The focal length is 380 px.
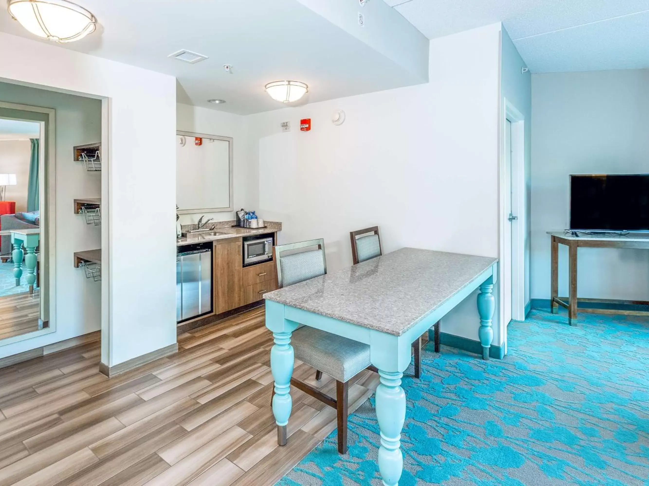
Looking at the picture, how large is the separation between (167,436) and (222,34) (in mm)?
2208

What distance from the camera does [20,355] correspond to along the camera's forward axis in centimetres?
290

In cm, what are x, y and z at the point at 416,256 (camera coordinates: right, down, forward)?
(70, 10, 286)

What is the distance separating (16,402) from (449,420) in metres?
2.56

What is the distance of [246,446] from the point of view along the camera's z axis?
191 centimetres

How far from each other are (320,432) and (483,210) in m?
1.93

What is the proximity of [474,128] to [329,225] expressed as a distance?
5.40 ft

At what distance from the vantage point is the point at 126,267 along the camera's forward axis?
2.72 m

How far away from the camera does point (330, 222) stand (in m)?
3.85

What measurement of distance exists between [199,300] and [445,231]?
2.29m

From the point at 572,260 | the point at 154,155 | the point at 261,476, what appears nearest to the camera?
the point at 261,476

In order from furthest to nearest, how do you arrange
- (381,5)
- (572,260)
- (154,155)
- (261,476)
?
1. (572,260)
2. (154,155)
3. (381,5)
4. (261,476)

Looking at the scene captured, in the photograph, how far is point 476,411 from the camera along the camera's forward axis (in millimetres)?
2146

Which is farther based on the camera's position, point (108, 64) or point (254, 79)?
point (254, 79)

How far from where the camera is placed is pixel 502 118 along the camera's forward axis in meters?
2.73

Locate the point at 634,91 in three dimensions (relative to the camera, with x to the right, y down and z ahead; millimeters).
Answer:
(3073, -1510, 3663)

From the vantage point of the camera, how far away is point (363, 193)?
3536 millimetres

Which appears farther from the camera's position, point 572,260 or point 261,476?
point 572,260

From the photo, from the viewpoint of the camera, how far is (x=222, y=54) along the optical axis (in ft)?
8.14

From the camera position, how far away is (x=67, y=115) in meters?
3.14

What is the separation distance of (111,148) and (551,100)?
4.13 metres

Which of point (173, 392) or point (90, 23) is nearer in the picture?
point (90, 23)

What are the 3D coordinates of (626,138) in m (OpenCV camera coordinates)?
(3.04, -1.06, 3.72)
